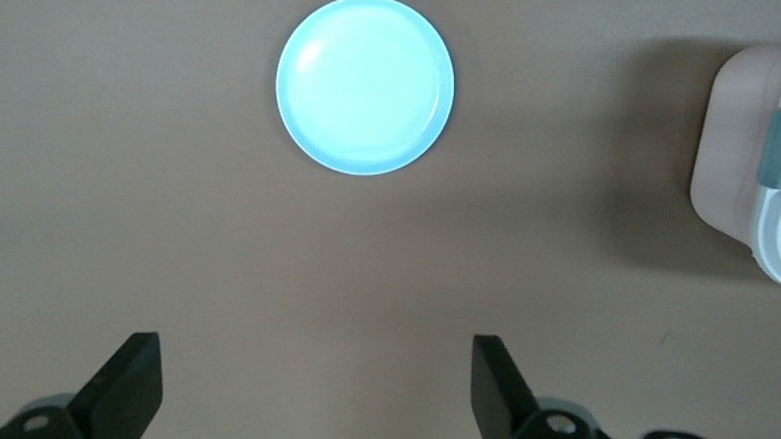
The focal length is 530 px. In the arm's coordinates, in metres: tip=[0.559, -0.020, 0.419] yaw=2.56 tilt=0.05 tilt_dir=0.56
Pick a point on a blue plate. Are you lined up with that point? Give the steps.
Blue plate: pixel (364, 81)
Going straight down, the gripper lands at: (347, 173)
Offset right in the image: about 0.020 m
Offset up in the image: about 0.097 m
Image right, in the arm's axes = (cos(yaw), sin(yaw)) = (cos(2.56), sin(2.56)) = (-0.836, 0.549)
Image up, in the arm's axes = (-sin(yaw), cos(yaw)) = (-0.549, -0.836)
Move = offset right * image right + offset up * image up = 0.020 * (-0.836, 0.549) + 0.097 * (-0.549, -0.836) = (-0.070, -0.070) m
Target = tip + move = (0.559, -0.020) + (-0.070, -0.070) = (0.489, -0.090) m
Length of the move = sqrt((-0.070)^2 + (-0.070)^2) = 0.099 m
Lined up (within 0.02 m)? 0.099 >= 0.02, so no
